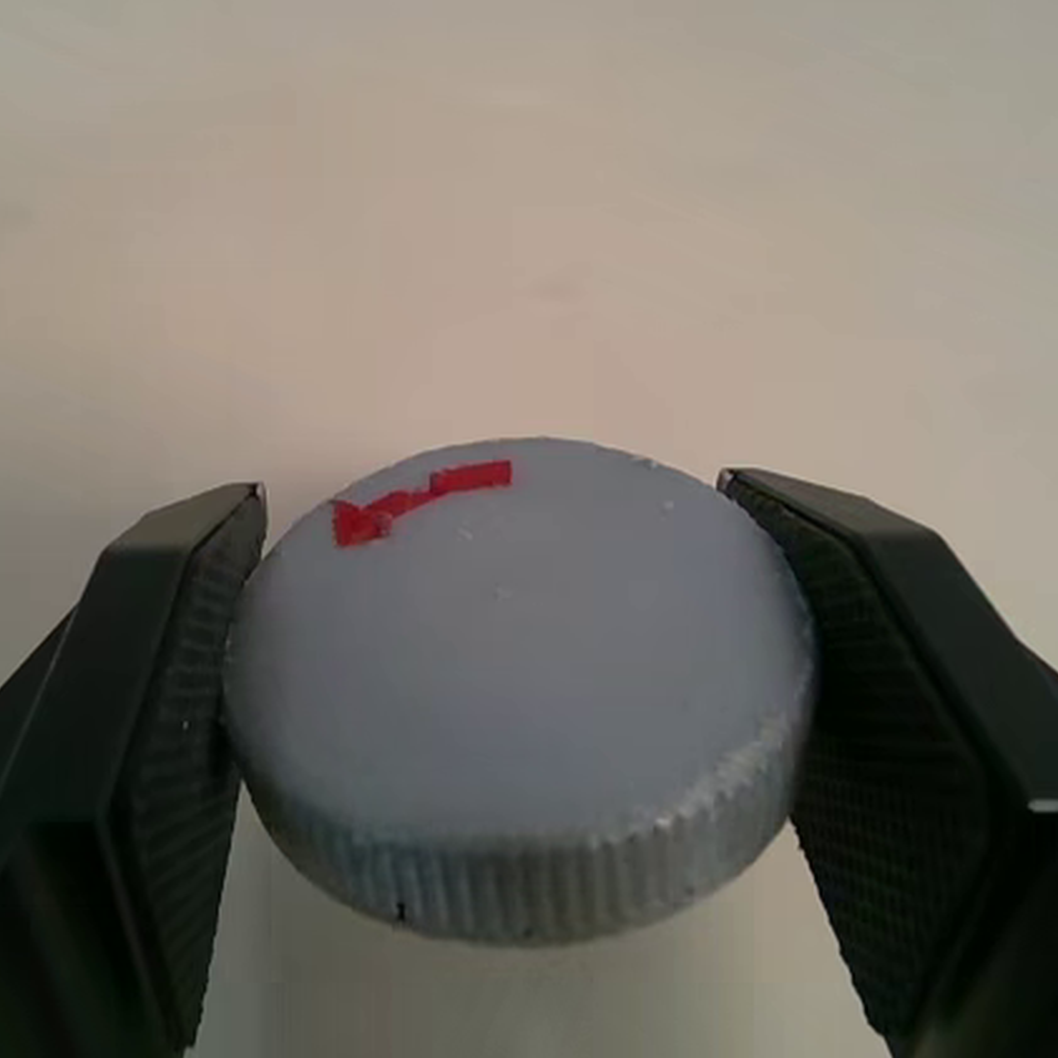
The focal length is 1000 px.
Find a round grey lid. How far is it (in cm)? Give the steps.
Pixel: (518, 667)
Edges: (227, 691), (812, 691)
Size in the image = 812 − 227 = 585 px
Physical size ≈ 4.3 cm
Depth = focal length × physical size ÷ size in the image = 1000 × 4.3 ÷ 585 = 7.4 cm
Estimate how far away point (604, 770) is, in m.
0.064
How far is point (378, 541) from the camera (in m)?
0.082
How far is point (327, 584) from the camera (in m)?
0.080
